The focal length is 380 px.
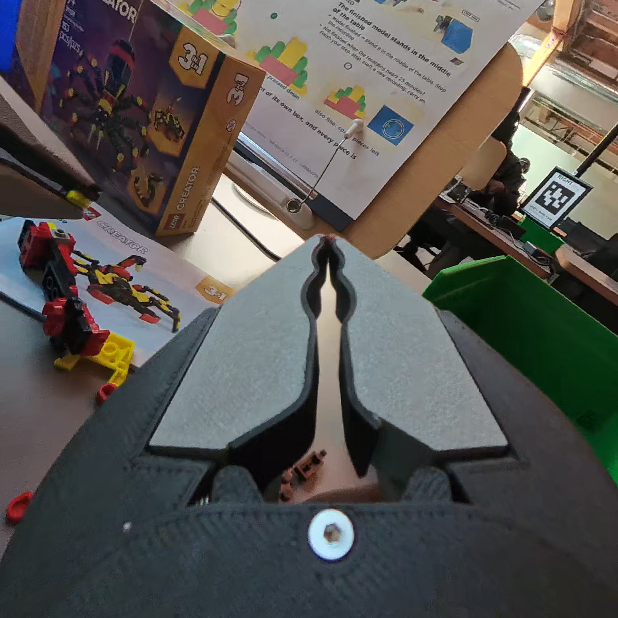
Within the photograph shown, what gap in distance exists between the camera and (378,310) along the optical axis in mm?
95

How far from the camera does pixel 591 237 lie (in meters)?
3.41

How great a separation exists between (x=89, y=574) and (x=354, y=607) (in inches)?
1.26

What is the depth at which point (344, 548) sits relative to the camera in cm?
5.5

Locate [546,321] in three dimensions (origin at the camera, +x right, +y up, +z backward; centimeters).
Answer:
(28.5, -1.2, -44.0)

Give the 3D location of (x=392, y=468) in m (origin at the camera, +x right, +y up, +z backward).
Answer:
(0.016, -0.029, -0.073)

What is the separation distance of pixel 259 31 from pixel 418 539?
0.39 meters

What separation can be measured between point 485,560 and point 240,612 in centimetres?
3.0

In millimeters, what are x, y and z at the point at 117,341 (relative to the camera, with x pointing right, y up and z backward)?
(-95, -14, -199)

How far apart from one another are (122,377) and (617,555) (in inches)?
7.47

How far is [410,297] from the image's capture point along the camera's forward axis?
100mm

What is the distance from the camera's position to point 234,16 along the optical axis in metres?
0.33

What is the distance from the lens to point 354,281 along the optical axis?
10.6 cm

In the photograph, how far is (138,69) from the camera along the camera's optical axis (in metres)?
0.25

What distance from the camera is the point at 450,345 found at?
0.278 ft

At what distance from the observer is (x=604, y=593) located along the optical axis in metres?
0.05
